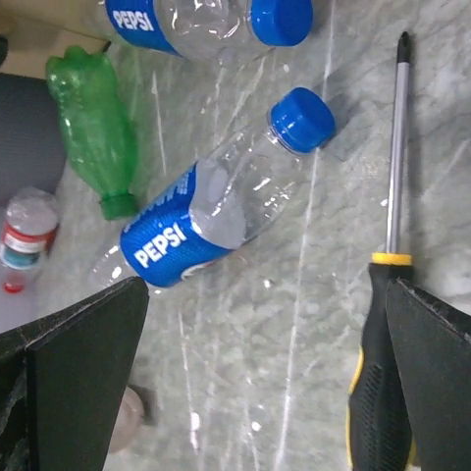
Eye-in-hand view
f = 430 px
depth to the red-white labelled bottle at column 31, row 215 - 57.6 cm
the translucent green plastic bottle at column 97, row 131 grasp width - 5.9 cm
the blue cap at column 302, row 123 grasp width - 2.8 cm
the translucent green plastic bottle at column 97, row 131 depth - 38.0 cm
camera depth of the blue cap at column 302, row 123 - 20.8 cm
